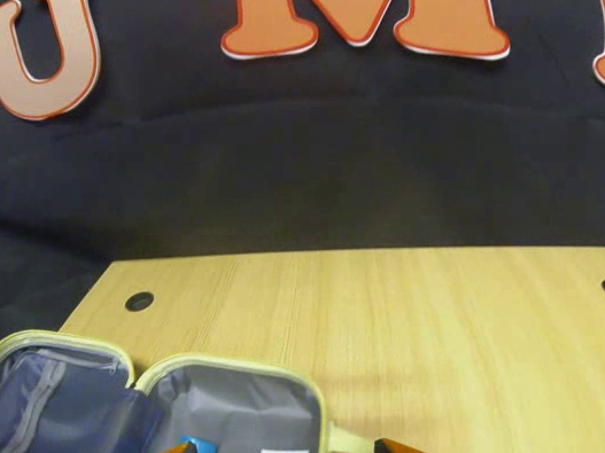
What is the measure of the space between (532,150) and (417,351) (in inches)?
15.60

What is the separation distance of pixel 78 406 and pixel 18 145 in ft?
1.709

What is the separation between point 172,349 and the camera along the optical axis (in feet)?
1.665

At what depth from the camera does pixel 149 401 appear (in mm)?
345

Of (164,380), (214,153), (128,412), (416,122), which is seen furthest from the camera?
(214,153)

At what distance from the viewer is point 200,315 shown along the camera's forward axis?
0.574 meters

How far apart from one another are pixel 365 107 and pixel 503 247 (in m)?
0.442

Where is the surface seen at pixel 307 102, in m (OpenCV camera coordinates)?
(0.009, -0.196, 0.487)

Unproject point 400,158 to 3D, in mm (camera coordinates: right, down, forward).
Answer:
(145, -119, 536)

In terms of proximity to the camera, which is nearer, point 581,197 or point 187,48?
point 187,48

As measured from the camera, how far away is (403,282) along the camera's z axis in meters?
0.613

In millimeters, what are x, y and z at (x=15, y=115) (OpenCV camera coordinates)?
(-482, -254, 474)

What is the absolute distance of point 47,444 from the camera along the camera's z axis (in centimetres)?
28.3

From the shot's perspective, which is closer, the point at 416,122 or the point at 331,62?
the point at 331,62

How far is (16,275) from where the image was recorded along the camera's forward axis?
623 millimetres

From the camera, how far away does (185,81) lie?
468 millimetres

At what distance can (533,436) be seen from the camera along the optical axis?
314 millimetres

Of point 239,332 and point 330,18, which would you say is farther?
point 239,332

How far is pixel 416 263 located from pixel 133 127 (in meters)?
0.549

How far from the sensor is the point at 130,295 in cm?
64.3

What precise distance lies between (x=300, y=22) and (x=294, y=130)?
0.181 metres

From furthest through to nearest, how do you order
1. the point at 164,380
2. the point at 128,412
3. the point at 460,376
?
the point at 460,376, the point at 164,380, the point at 128,412

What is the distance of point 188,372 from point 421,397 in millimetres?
293
